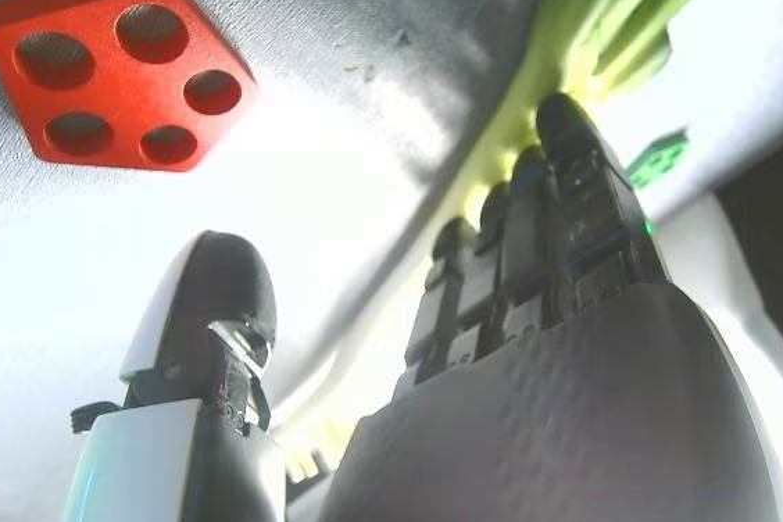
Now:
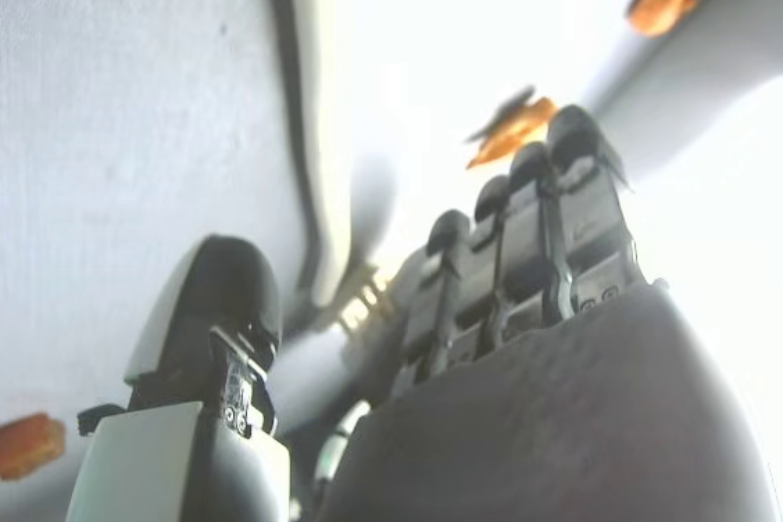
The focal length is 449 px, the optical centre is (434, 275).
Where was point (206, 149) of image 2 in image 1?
[301, 305]
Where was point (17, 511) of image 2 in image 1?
out of view
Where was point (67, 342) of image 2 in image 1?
[60, 447]
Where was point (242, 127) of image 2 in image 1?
[335, 293]
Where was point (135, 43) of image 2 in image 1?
[316, 241]
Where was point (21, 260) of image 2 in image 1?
[98, 374]
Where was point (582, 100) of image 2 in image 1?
hidden
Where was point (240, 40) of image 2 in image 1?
[376, 245]
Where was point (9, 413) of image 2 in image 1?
out of view
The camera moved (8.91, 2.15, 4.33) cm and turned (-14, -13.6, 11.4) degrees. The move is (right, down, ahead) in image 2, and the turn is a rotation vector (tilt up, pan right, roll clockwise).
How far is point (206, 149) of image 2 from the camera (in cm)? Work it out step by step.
In image 1: (301, 305)
Lens distortion: small
Without the rotation = (301, 305) rotated by (14, 13.6, -11.4) degrees = (408, 210)
Disparity in x = 408 − 206 = 202 px
Pixels from centre = 408 − 434 = -26 px
Depth = (focal length × move right − pixels from centre × move ahead) ÷ disparity = (449 × 8.91 − (-26) × 4.33) ÷ 202 = (4000.59 − (-112.58)) ÷ 202 = 4113.17 ÷ 202 = 20.4 cm
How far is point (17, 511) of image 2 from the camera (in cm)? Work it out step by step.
In image 1: out of view, so can't triangulate
Depth ≈ 42.3 cm
